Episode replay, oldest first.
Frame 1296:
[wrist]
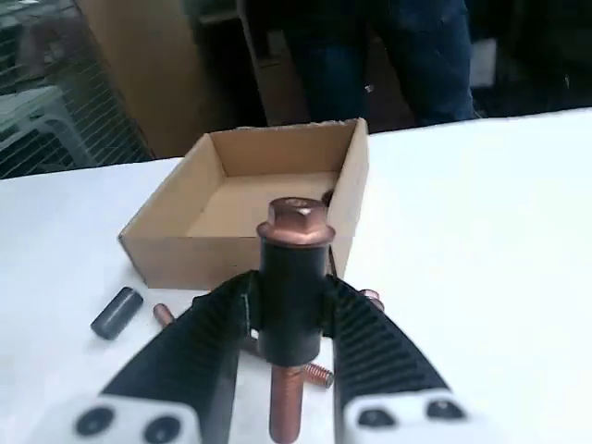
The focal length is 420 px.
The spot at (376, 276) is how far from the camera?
28.5 centimeters.

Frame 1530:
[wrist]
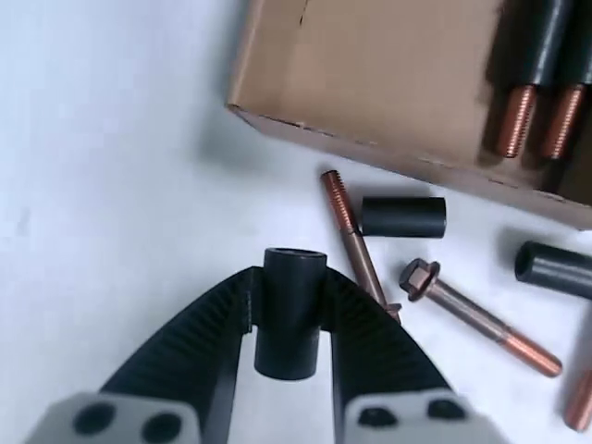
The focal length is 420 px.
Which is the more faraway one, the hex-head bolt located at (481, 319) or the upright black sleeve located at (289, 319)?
The hex-head bolt.

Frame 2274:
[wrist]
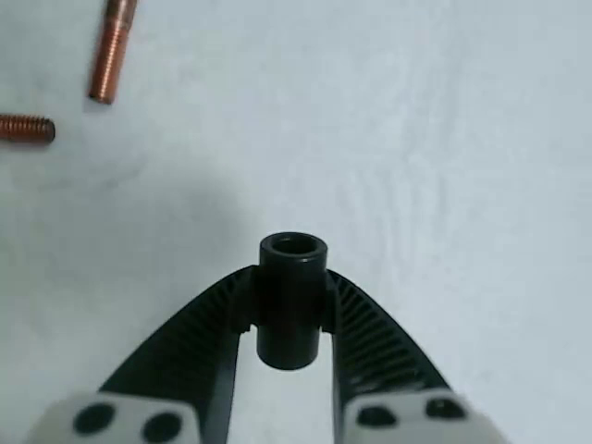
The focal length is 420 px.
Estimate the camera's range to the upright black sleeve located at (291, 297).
12.2 centimeters.

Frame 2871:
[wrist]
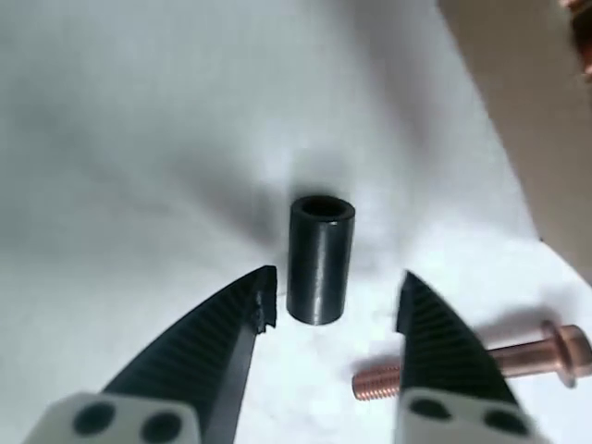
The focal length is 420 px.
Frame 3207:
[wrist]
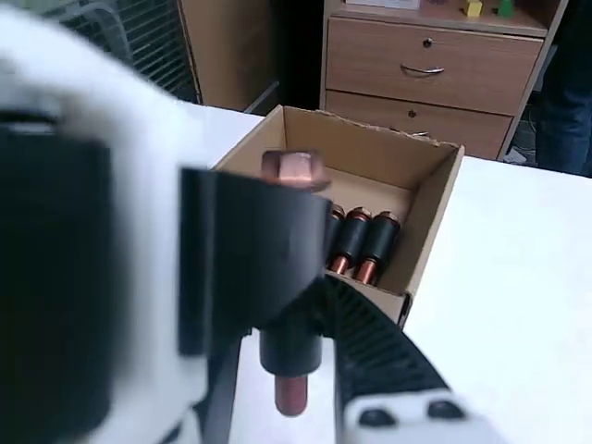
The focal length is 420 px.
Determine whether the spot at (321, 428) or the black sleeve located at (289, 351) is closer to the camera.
The black sleeve located at (289, 351).

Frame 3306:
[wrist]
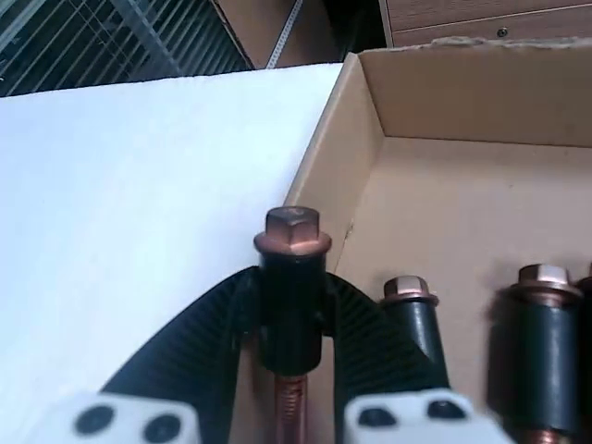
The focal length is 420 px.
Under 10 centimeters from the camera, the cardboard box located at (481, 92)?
No.

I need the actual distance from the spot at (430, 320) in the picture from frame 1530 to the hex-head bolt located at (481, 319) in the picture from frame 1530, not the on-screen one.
2.1 centimeters.

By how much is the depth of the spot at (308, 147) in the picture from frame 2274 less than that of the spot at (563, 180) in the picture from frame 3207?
20.4 centimeters.

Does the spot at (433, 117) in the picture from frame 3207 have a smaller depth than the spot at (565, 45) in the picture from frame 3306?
No.

